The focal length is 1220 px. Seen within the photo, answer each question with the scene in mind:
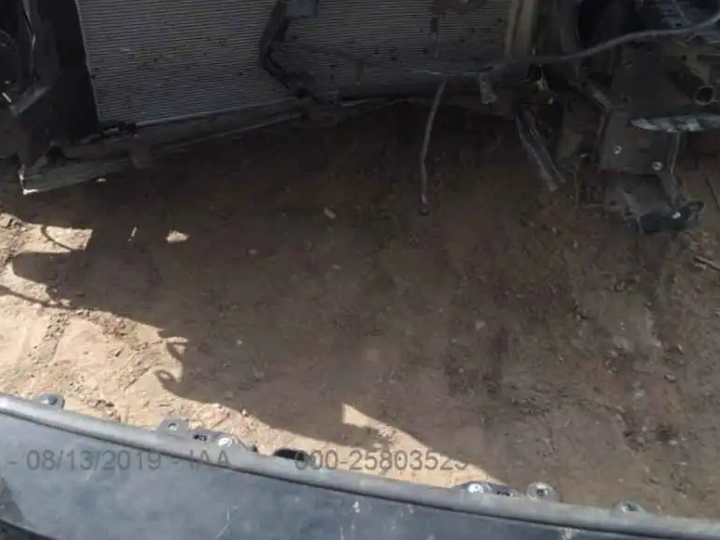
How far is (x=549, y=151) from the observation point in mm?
2380

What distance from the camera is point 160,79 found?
2.30 meters

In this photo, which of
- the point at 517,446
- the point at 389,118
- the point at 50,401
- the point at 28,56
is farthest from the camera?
the point at 389,118

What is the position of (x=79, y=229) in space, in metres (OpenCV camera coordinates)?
(-0.67, -0.10, 2.87)

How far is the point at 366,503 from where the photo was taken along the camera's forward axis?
142 centimetres

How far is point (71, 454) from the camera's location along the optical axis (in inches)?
56.1

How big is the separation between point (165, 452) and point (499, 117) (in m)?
1.33

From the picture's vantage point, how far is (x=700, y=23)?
2.03 meters

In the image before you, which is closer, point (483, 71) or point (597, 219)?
point (483, 71)

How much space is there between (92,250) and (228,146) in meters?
0.42

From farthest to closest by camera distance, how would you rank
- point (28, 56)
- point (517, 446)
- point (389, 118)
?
point (389, 118) > point (517, 446) > point (28, 56)

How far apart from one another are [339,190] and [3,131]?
1068mm

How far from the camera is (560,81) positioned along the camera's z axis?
2286 mm

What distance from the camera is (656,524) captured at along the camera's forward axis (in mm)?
1431

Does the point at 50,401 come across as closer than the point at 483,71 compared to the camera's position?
Yes

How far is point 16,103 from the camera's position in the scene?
6.80 ft

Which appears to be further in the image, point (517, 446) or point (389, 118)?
point (389, 118)

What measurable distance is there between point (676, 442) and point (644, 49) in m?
0.86

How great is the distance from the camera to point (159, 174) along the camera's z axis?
300 centimetres

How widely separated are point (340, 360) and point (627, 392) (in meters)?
0.60

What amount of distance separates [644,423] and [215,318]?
3.02 feet

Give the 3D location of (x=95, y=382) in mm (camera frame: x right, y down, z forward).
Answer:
(-544, 229, 2515)

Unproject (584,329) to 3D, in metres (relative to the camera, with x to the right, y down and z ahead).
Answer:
(0.49, 0.13, 2.76)
